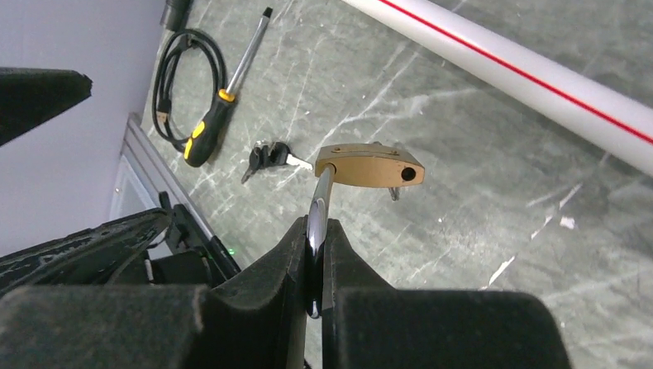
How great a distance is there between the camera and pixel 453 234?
245mm

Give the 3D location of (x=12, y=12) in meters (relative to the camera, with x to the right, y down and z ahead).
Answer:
(-0.355, -0.195, 0.406)

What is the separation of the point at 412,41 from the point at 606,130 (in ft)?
0.447

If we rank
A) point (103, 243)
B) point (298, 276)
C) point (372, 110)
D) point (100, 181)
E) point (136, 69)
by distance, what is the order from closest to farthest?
point (298, 276) < point (103, 243) < point (372, 110) < point (136, 69) < point (100, 181)

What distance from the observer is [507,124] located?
0.217m

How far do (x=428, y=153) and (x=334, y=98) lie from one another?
0.320 feet

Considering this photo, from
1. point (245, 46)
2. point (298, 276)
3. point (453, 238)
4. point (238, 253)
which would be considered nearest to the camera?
point (298, 276)

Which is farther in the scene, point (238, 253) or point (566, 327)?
point (238, 253)

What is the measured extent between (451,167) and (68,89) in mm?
221

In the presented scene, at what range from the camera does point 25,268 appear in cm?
11.2

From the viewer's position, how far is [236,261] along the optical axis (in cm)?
41.8

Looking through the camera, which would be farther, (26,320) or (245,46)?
(245,46)

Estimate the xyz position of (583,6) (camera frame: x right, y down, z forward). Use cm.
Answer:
(13.8, -9.6, 18.7)

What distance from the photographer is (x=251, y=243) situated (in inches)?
15.58

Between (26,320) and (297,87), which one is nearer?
(26,320)

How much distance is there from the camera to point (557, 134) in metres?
0.200

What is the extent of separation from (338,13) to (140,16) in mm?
339

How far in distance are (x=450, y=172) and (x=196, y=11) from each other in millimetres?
369

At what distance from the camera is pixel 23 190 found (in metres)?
0.538

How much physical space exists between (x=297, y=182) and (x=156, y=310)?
0.309m

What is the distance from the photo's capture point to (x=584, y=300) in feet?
0.650

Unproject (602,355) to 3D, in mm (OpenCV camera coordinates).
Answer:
(153, 95, 195)

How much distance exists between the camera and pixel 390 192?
0.275 m
